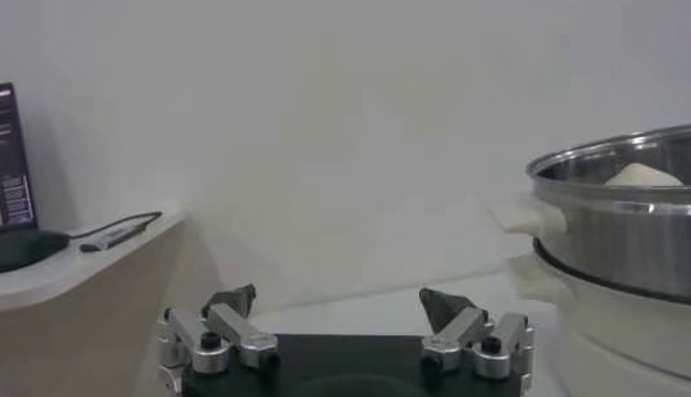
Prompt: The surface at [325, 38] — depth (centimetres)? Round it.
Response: 67 cm

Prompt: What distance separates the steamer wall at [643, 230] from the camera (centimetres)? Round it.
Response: 28 cm

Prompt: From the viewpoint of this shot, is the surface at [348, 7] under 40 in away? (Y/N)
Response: Y

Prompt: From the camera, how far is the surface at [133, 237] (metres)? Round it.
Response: 0.55 m

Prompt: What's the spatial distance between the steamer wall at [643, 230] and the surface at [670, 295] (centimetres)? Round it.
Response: 4 cm

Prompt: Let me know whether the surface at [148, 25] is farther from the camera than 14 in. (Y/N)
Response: Y

